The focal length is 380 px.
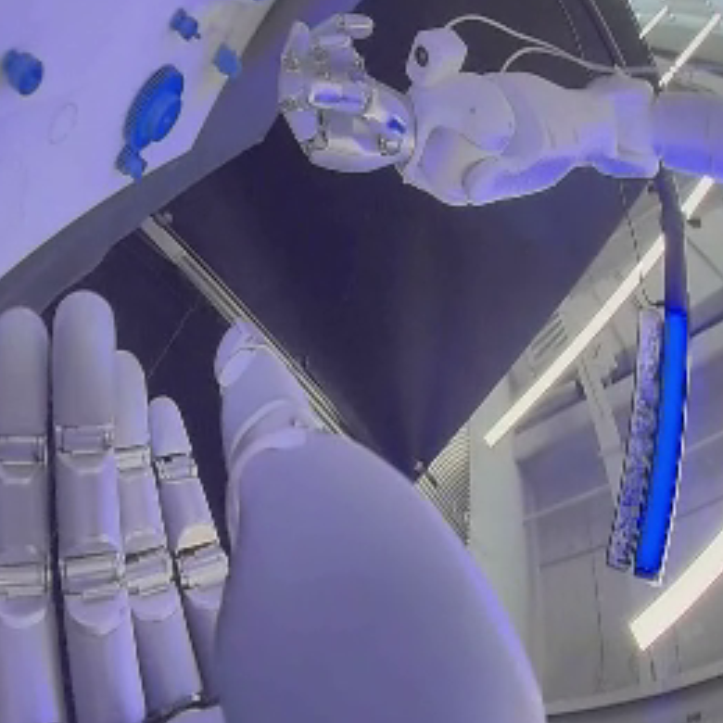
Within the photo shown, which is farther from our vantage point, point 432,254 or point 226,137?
point 432,254

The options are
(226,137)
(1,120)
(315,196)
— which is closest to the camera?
(1,120)

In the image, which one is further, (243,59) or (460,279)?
(460,279)

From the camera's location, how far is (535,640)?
252.1cm

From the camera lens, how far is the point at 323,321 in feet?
4.518

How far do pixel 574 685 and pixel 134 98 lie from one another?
3.240m

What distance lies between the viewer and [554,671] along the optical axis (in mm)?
2276

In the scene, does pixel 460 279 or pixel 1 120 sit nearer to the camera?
pixel 1 120

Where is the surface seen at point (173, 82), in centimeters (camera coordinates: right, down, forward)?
(-13.3, -18.7, 25.3)

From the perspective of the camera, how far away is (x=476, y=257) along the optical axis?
1.353 metres

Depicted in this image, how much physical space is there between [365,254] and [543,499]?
2.799 metres

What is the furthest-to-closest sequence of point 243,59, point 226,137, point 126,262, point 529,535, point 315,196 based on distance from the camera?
point 529,535, point 315,196, point 126,262, point 226,137, point 243,59

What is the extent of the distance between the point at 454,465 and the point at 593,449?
1.908m

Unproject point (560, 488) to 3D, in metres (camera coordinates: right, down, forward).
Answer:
(1.840, 0.808, 3.155)

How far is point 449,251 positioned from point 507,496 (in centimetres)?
223.6

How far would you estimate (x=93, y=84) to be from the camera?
6.96 inches

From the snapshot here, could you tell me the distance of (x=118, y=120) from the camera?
232 millimetres

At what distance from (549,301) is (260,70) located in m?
1.286

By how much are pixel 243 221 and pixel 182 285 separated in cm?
32.2

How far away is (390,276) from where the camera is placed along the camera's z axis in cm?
135.3

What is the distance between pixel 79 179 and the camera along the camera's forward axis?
0.229 meters

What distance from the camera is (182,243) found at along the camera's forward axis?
48.38 inches

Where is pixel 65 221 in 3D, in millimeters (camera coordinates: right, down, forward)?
(-229, -107, 241)
